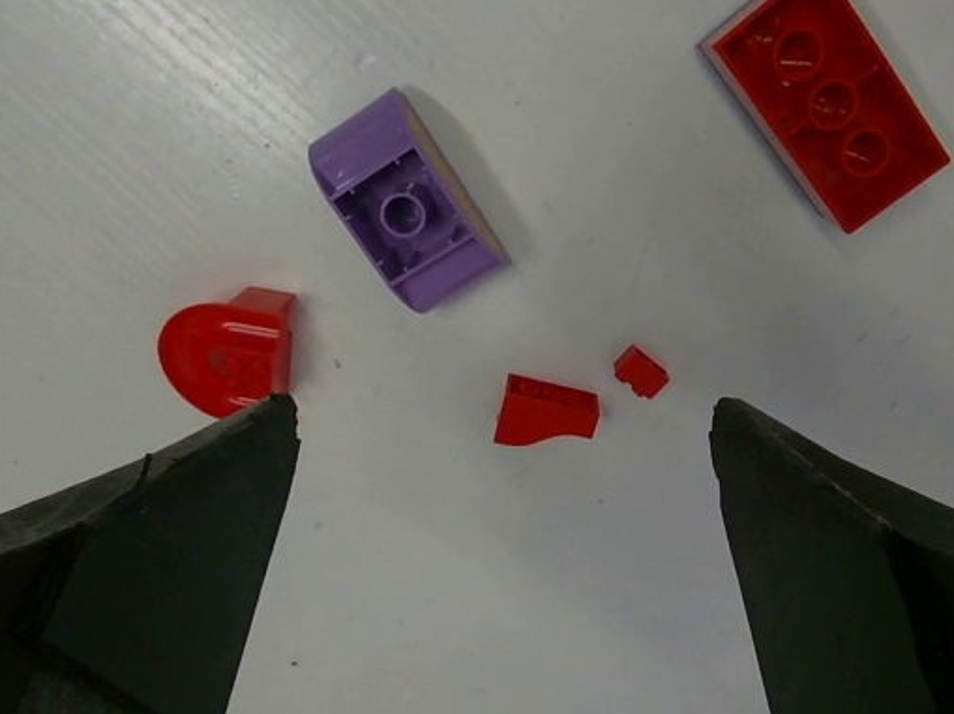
Q: If the purple brick located at <409, 222> were shoved sideways into the red brick located at <829, 96>, which side of the purple brick located at <409, 222> would take the hit, right or left, as the camera sees it?
A: right
Q: To approach the red brick located at <829, 96> from its side facing away from the gripper, should you come in from the left or right, in the camera's view?
A: right
